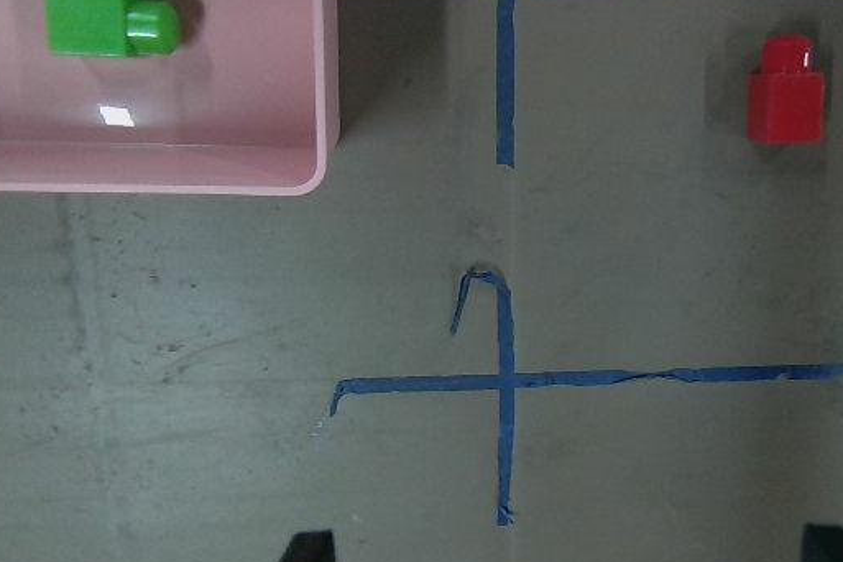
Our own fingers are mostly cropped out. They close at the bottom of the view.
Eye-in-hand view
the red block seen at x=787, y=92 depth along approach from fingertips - 26.9cm
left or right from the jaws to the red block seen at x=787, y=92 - right
